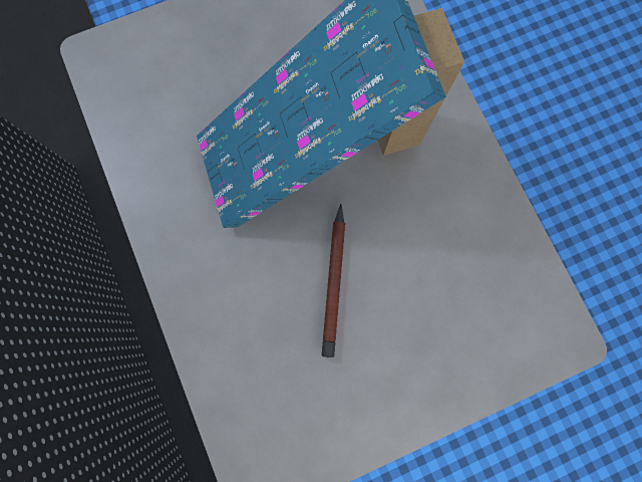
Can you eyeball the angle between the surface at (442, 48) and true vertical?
Roughly 90°.
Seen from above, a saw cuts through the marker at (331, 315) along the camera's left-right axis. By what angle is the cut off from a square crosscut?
Roughly 3°.
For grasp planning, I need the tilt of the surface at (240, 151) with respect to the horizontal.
Roughly 43°.
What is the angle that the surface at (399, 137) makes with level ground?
Roughly 90°.
